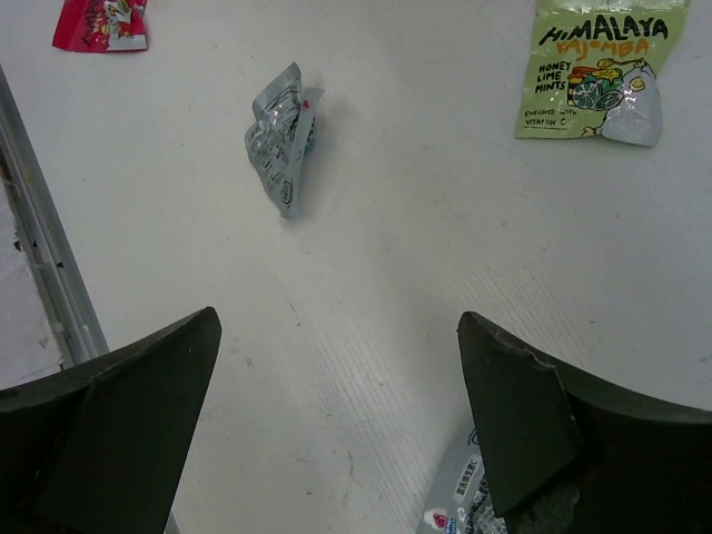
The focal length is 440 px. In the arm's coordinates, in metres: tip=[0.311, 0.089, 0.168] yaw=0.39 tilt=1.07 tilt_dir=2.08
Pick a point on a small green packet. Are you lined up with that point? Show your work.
Small green packet: pixel (599, 50)
Spot straight below the gripper: (397, 336)
Offset right in the image: about 0.137 m
Offset up in the image: about 0.184 m
Image right, in the arm's axes = (cos(yaw), sin(yaw)) = (cos(0.39), sin(0.39)) = (0.925, 0.380)
Image up, in the arm's axes = (-sin(yaw), cos(yaw)) = (-0.380, 0.925)
Move = offset right * image right + offset up * image up = 0.137 * (0.925, 0.380) + 0.184 * (-0.380, 0.925) = (0.057, 0.222) m
Target = tip + move = (0.311, 0.089) + (0.057, 0.222) = (0.368, 0.311) m
Distance to move = sqrt(0.057^2 + 0.222^2) = 0.229 m
Lined up (within 0.02 m)? 0.229 >= 0.02, so no
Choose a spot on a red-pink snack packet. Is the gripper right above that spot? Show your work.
Red-pink snack packet: pixel (97, 27)
Spot straight below the gripper: (397, 336)
Offset right in the image: about -0.277 m
Offset up in the image: about 0.286 m
Image right, in the arm's axes = (cos(yaw), sin(yaw)) = (cos(0.39), sin(0.39)) = (0.925, 0.380)
Image up, in the arm's axes = (-sin(yaw), cos(yaw)) = (-0.380, 0.925)
Move = offset right * image right + offset up * image up = -0.277 * (0.925, 0.380) + 0.286 * (-0.380, 0.925) = (-0.365, 0.159) m
Target = tip + move = (0.311, 0.089) + (-0.365, 0.159) = (-0.054, 0.248) m
Distance to move = sqrt((-0.365)^2 + 0.159^2) = 0.398 m
Lined up (within 0.02 m)? 0.398 >= 0.02, so no
